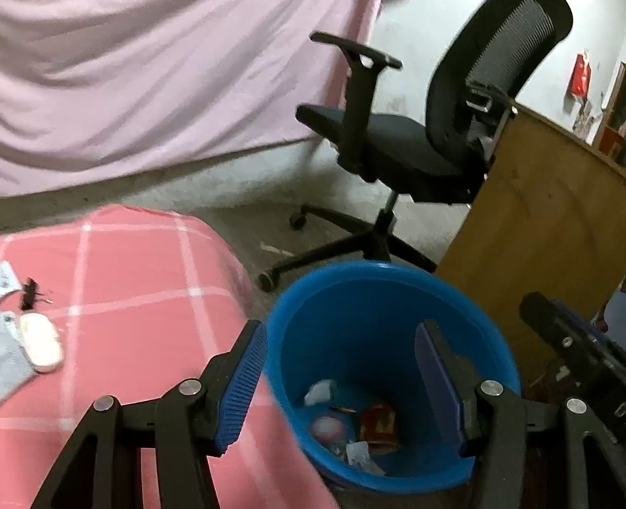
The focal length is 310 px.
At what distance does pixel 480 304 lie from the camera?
62.7cm

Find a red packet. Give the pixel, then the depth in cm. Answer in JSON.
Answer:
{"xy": [377, 422], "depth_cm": 44.2}

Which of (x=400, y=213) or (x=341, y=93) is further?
(x=400, y=213)

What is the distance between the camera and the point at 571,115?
181.4 centimetres

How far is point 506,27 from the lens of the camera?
37.2 centimetres

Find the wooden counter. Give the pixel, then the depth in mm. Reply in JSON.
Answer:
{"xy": [554, 209], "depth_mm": 449}

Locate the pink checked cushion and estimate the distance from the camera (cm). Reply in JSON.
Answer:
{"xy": [134, 270], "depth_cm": 23.6}

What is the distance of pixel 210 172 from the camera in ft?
3.525

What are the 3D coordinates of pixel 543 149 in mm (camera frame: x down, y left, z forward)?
(-198, -431, 443)

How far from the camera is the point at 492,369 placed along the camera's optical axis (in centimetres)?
28.6

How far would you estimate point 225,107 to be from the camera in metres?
0.911

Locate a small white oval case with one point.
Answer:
(39, 342)

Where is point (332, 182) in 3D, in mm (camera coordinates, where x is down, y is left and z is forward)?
(-316, -82, 1336)

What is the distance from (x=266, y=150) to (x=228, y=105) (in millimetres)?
248

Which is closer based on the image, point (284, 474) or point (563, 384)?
point (284, 474)

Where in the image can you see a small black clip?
(31, 293)

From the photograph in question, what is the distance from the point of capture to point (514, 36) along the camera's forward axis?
403 millimetres

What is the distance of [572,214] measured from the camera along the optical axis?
41.9 cm

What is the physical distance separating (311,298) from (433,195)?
45.3cm

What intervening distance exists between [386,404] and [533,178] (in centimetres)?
49.9

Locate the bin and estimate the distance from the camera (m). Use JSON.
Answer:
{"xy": [387, 290], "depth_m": 0.374}

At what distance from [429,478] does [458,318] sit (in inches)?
8.23
